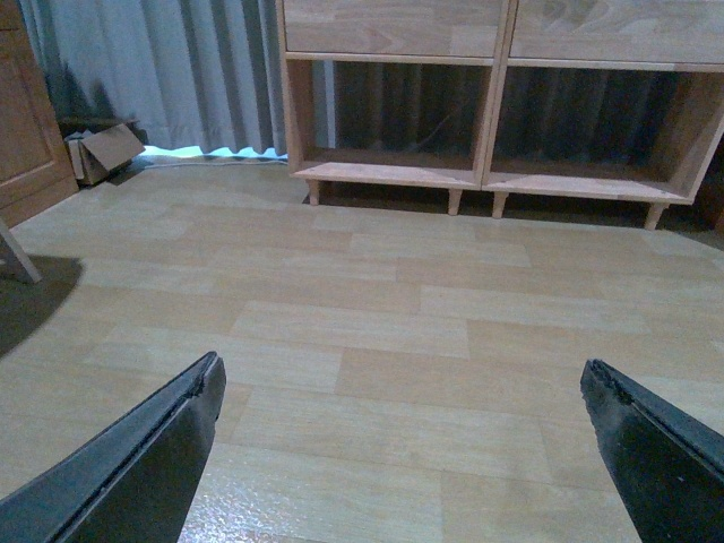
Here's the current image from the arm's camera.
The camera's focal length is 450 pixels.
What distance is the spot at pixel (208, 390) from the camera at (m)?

Roughly 0.092 metres.

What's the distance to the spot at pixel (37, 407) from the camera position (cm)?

Roughly 74.5 centimetres.

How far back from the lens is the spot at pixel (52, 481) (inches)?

Roughly 2.5 inches.

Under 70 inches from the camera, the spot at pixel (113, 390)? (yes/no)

Yes.

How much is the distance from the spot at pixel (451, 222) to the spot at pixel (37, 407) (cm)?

Roughly 111.3 centimetres.

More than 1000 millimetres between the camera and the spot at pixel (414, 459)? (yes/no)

No.

